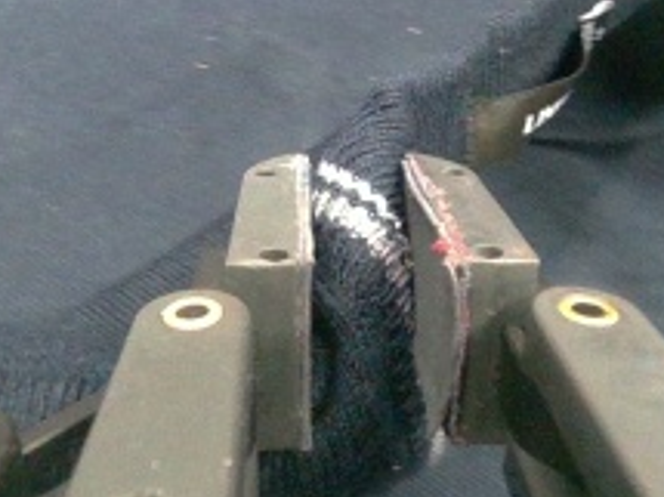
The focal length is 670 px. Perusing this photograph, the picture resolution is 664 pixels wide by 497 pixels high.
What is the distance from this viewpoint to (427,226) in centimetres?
9.8

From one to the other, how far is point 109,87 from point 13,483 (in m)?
0.16

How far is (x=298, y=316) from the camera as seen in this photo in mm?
84

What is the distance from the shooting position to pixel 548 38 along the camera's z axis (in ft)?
0.56

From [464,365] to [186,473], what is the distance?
0.139ft

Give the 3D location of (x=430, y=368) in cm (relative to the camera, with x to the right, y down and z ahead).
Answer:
(1.4, 1.7, 9.6)

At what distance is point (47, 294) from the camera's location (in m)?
0.16

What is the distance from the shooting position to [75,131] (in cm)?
18.8

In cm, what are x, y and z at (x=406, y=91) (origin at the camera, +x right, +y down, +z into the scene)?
(1.5, -3.2, 13.6)

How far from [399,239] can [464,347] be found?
1.06 inches

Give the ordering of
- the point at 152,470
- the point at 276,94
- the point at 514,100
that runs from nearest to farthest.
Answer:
the point at 152,470 < the point at 514,100 < the point at 276,94

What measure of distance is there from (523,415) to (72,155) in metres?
0.15

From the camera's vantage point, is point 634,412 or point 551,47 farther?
point 551,47

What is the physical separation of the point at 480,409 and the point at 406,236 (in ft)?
0.10

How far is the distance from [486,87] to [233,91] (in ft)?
0.27

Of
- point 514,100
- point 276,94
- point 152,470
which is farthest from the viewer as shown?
point 276,94

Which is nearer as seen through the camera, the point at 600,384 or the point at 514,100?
the point at 600,384

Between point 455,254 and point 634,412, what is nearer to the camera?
point 634,412

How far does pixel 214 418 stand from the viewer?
6.1 cm

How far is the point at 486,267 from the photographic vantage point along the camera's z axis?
83mm

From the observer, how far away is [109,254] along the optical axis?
0.546 feet

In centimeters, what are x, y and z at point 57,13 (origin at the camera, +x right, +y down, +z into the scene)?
(-8.9, -7.6, 21.5)

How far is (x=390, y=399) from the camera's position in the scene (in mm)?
107
